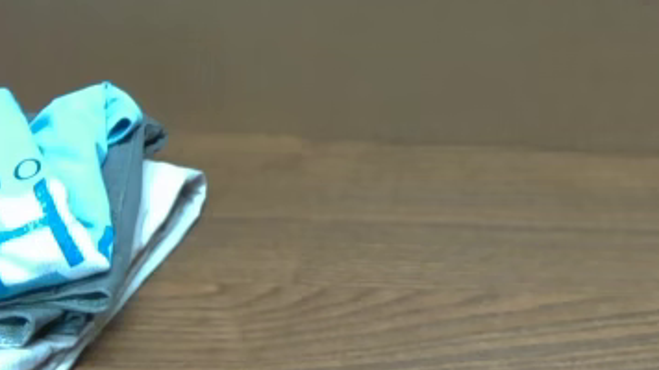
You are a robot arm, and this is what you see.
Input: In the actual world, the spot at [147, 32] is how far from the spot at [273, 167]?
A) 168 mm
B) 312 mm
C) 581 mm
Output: A
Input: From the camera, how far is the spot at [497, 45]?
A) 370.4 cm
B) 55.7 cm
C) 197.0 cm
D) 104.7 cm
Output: B
